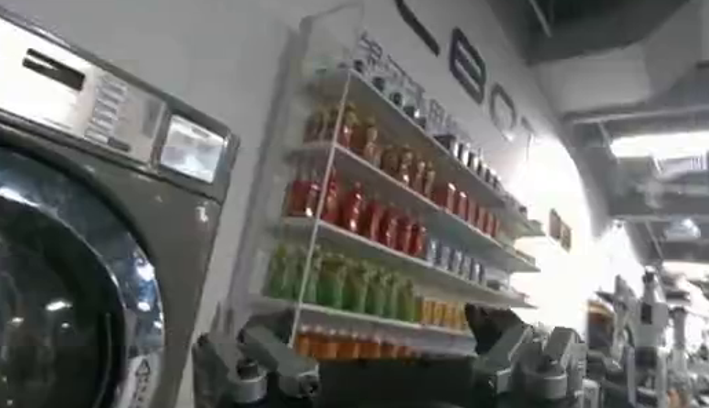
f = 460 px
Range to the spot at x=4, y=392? 65.3 cm
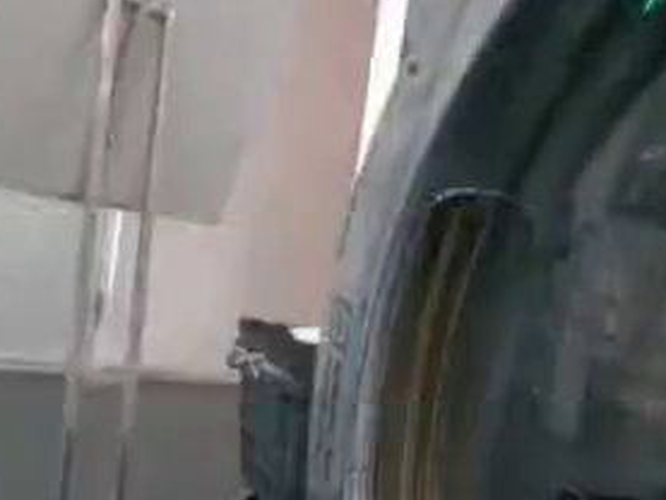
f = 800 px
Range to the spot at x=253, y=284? 369.3 cm
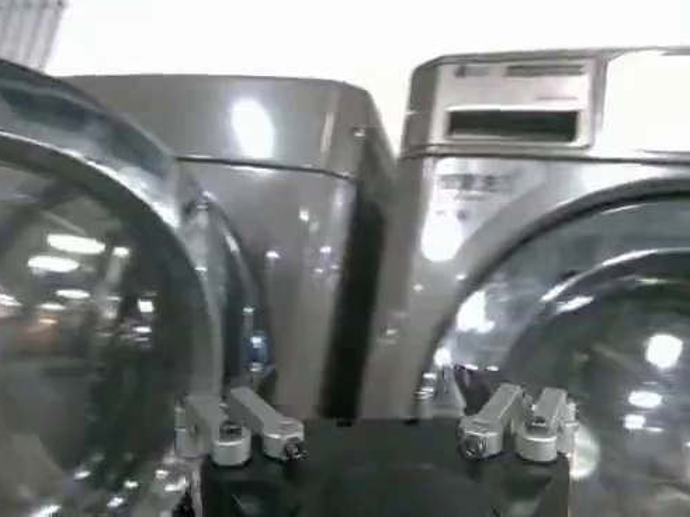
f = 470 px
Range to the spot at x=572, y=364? 54.5 cm
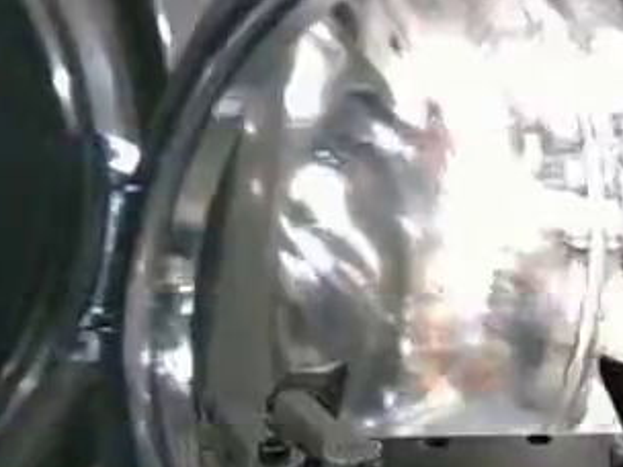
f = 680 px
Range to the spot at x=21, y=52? 54.6 cm
